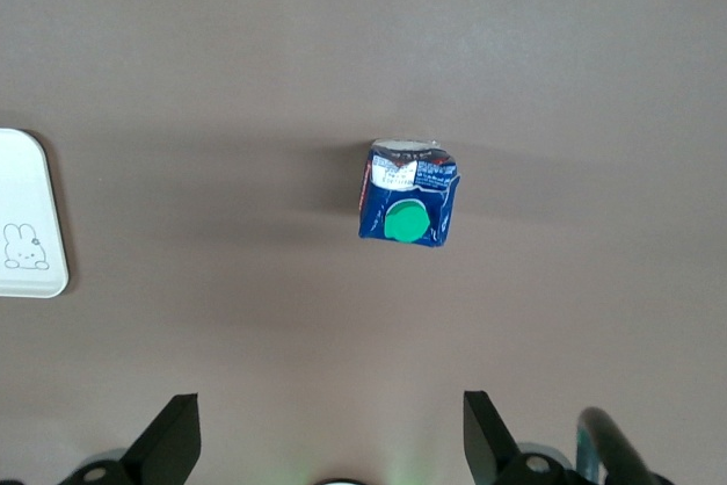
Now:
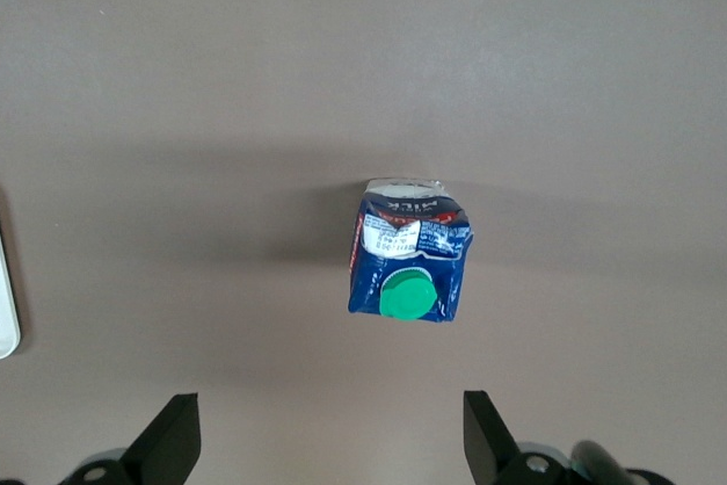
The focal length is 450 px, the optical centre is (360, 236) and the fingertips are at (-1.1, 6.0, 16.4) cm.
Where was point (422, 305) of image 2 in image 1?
[418, 229]
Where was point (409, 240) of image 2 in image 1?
[408, 176]
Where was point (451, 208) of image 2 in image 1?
[443, 156]
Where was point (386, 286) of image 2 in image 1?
[390, 213]
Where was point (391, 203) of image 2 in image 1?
[394, 153]
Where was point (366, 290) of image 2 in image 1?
[374, 219]
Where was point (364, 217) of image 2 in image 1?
[372, 159]
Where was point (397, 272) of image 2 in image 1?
[398, 202]
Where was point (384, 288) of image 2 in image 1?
[388, 214]
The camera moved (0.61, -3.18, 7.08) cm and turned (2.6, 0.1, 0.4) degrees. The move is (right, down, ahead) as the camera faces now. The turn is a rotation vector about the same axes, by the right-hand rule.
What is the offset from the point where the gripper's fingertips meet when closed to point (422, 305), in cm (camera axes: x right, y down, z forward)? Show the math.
Match in image 1: (418, 229)
Lens distortion: small
With the camera's turn undone = (418, 229) rotated by (-2.6, -0.1, -0.4) degrees = (417, 249)
Disparity in y = 249 - 305 = -56 px
Pixels from centre = 249 - 236 = 13 px
Depth = (focal length * move down - pixels from centre * move ahead) / disparity = (450 * (-3.18) - 13 * 7.08) / (-56) = (-1431 - 92.04) / (-56) = -1523.04 / (-56) = 27.2 cm
Right of the camera = (x - centre x) * depth / focal length = (422 - 360) * 27.2 / 450 = 3.7 cm
Down from the camera = (y - centre y) * depth / focal length = (305 - 236) * 27.2 / 450 = 4.2 cm
From the fingertips = (right, down, depth) - fingertips = (3.7, 4.2, 27.2) - (-1.1, 6.0, 16.4) = (4.8, -1.8, 10.8) cm
Between the fingers? no
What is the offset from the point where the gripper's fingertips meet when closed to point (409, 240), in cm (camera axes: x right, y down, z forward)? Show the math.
Match in image 1: (408, 176)
Lens distortion: small
With the camera's turn undone = (408, 176) rotated by (-2.6, -0.1, -0.4) degrees = (407, 196)
Disparity in y = 196 - 240 = -44 px
Pixels from centre = 196 - 236 = -40 px
Depth = (focal length * move down - pixels from centre * move ahead) / disparity = (450 * (-3.18) - (-40) * 7.08) / (-44) = (-1431 - (-283.2)) / (-44) = -1147.8 / (-44) = 26.1 cm
Right of the camera = (x - centre x) * depth / focal length = (409 - 360) * 26.1 / 450 = 2.8 cm
Down from the camera = (y - centre y) * depth / focal length = (240 - 236) * 26.1 / 450 = 0.2 cm
From the fingertips = (right, down, depth) - fingertips = (2.8, 0.2, 26.1) - (-1.1, 6.0, 16.4) = (3.9, -5.8, 9.7) cm
Between the fingers? no
